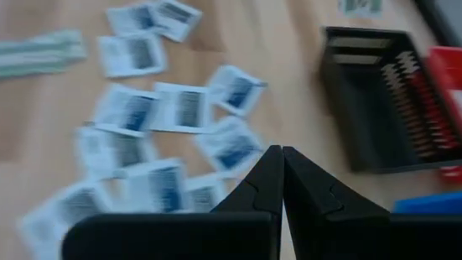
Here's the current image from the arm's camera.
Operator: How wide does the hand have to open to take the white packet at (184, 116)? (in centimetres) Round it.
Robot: Around 5 centimetres, I'd say.
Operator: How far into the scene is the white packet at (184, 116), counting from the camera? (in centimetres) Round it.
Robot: It's 26 centimetres away.
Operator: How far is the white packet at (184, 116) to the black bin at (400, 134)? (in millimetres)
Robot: 234 millimetres or so.
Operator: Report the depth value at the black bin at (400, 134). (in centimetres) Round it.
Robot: Around 30 centimetres.
